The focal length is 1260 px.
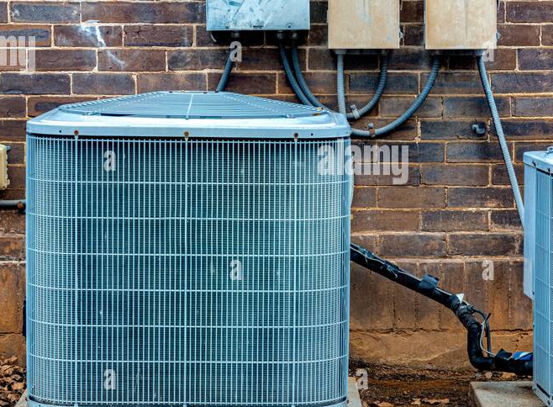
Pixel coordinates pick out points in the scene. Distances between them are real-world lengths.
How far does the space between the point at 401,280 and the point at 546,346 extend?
906 mm

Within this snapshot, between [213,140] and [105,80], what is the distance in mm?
1788

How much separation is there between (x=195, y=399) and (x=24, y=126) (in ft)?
7.26

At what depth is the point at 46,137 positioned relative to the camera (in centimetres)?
486

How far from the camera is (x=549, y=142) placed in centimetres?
637

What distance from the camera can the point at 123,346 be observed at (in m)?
4.90

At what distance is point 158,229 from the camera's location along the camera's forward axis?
483 centimetres

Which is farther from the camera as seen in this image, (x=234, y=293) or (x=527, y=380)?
(x=527, y=380)

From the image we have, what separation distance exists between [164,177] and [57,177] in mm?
409

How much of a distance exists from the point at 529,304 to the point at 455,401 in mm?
730

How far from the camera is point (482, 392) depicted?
219 inches

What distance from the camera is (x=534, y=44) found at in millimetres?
6334

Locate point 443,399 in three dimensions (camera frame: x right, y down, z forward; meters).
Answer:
(0.80, 0.94, 6.01)

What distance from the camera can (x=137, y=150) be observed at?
480cm

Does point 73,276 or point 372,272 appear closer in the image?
point 73,276

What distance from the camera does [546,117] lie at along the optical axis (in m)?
6.36

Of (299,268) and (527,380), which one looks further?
(527,380)

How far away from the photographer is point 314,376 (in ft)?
16.2

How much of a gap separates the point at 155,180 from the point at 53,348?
778 mm

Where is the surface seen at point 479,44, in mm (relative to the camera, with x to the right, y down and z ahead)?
(999, -781, 6163)

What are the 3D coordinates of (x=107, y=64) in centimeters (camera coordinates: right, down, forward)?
(-84, -70, 640)
